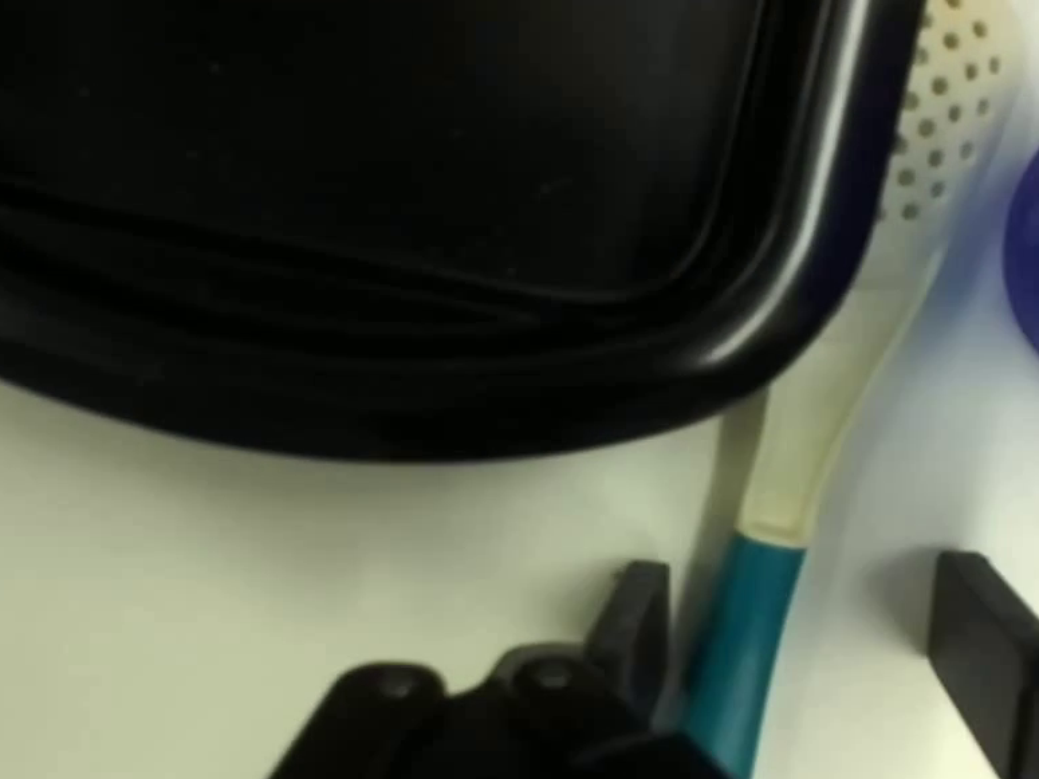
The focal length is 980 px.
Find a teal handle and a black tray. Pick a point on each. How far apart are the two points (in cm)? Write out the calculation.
Teal handle: pixel (762, 567), depth ≈ 16.7 cm
Black tray: pixel (417, 229), depth ≈ 15.4 cm
Offset across the image ≈ 7.8 cm
Depth offset = 16.7 - 15.4 = 1.3 cm
Distance = √(offset across the image² + depth offset²) = √(7.8² + 1.3²) = 7.9 cm
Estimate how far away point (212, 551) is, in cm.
16.5
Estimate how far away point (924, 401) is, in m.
0.172
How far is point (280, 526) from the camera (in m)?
0.165
